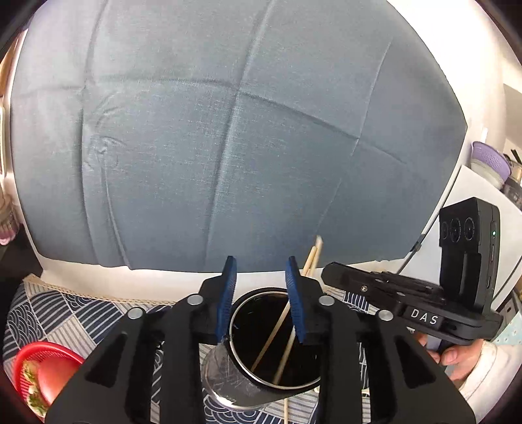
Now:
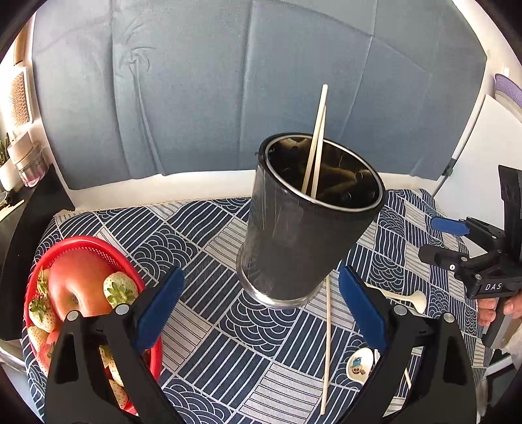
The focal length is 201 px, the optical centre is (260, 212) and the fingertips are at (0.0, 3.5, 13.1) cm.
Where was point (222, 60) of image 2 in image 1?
[195, 166]
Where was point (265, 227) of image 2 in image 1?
[227, 380]
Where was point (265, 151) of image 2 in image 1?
[230, 325]
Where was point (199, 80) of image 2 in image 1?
[168, 184]
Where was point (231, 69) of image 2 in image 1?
[203, 177]
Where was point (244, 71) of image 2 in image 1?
[217, 182]
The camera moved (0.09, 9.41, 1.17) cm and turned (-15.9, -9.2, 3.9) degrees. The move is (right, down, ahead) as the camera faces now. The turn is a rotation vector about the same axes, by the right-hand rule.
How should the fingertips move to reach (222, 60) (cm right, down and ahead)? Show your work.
Same point in image 1: (195, 166)
Lens distortion: too large to triangulate
Depth ≈ 21.6 cm
Right of the camera ≈ -5.2 cm
Down from the camera ≈ -20.9 cm
From the fingertips = (right, down, depth) - fingertips = (-5.2, -20.9, 21.6) - (0.0, 3.5, 13.1) = (-5.2, -24.4, 8.5) cm
Between the fingers? no
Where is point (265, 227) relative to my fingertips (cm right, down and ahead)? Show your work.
Same point in image 1: (227, 380)
Lens distortion: too large to triangulate
Depth ≈ 15.3 cm
Right of the camera = (x - centre x) * depth / focal length = (265 - 260) * 15.3 / 201 = 0.4 cm
Down from the camera = (y - centre y) * depth / focal length = (227 - 212) * 15.3 / 201 = 1.1 cm
From the fingertips = (right, down, depth) - fingertips = (0.4, 1.1, 15.3) - (0.0, 3.5, 13.1) = (0.4, -2.4, 2.2) cm
Between the fingers? no
